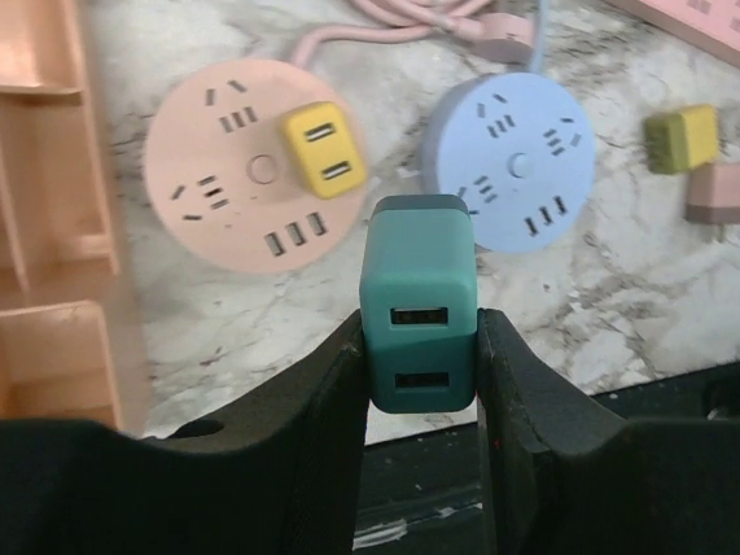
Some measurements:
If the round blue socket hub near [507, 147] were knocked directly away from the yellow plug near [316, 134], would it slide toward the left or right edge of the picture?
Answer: right
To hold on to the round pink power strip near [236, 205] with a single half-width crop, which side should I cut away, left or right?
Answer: right
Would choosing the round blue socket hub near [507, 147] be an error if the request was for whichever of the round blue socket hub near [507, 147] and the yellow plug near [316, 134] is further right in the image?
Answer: no
